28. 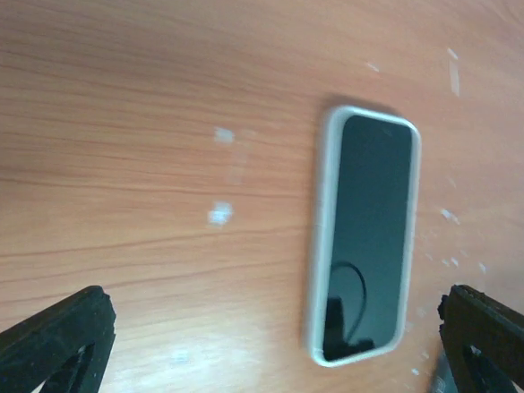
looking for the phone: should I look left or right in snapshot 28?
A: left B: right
B
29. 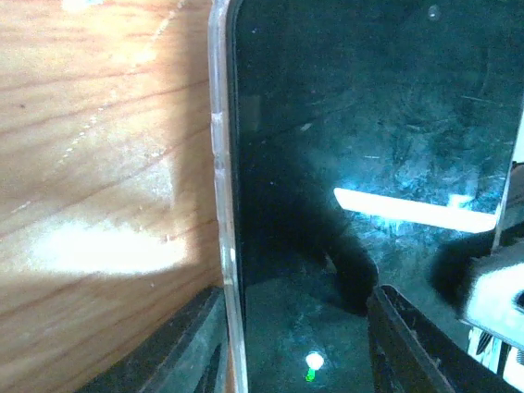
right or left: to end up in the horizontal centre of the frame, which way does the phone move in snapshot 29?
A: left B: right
A
